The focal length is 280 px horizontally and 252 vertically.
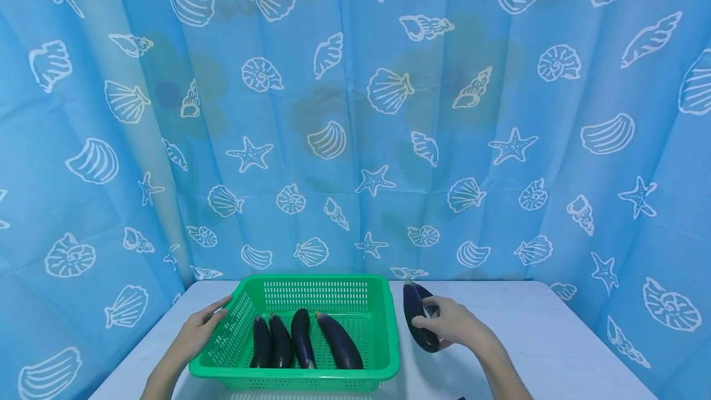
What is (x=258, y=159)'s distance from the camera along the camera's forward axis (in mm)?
647

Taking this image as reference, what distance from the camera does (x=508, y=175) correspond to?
657 millimetres

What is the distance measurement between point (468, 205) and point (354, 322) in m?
0.418

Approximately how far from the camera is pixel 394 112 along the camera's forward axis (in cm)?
59.9

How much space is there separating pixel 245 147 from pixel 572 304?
3.067ft

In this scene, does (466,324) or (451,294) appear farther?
(451,294)

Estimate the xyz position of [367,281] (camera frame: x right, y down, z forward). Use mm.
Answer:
(43, 213, 658)

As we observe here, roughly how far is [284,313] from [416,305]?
33.2cm

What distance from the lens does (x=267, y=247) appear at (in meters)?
0.753

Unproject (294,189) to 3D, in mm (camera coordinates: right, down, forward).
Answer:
(-138, -31, 696)

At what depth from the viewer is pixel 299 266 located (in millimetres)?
773

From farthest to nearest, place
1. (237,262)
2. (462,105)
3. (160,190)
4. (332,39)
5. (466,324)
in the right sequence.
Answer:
(237,262)
(160,190)
(462,105)
(332,39)
(466,324)

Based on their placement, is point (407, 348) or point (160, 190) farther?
point (160, 190)

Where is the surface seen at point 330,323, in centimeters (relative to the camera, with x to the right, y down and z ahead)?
(-4.2, 29.9, 60.5)

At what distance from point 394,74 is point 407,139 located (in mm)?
151

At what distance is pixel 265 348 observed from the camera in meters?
0.541

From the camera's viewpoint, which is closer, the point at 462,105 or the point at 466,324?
the point at 466,324

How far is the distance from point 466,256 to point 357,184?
0.376 meters

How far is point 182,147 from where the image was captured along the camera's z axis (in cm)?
65.3

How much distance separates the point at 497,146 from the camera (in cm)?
63.3

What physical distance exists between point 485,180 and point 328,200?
387 mm

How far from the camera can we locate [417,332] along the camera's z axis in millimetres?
479

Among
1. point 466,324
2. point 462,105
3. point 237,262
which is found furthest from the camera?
point 237,262
